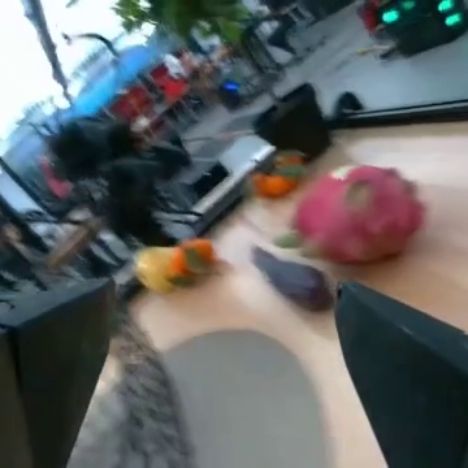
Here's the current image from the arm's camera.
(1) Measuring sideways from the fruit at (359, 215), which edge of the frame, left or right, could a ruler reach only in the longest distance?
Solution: left
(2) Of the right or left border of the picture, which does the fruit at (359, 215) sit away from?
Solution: left
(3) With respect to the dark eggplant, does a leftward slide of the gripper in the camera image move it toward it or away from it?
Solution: away from it
